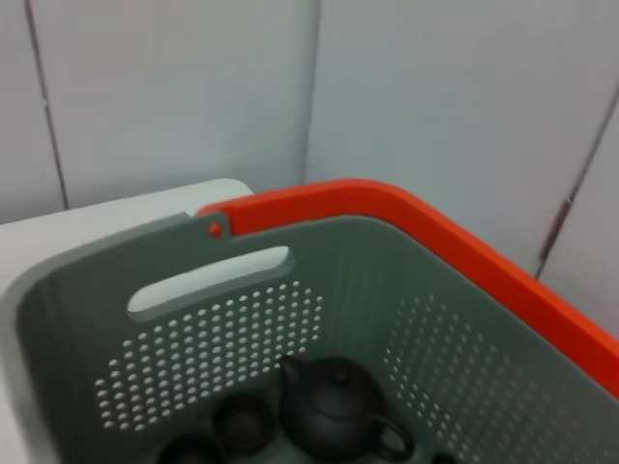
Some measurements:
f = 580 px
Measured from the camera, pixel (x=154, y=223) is 332 mm away.
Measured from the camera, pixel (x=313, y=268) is 414 mm away.
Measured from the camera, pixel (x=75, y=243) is 597 mm away.
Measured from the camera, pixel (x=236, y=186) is 722 mm away.
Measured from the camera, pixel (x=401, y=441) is 449 mm away.
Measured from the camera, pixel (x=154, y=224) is 332 mm away.
